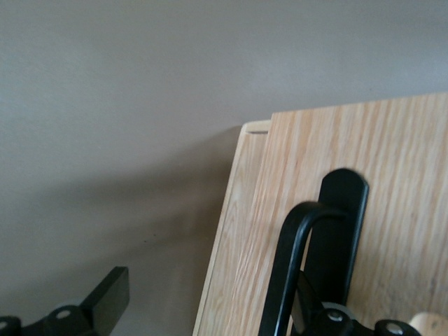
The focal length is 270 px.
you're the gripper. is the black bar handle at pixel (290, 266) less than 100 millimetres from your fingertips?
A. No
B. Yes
B

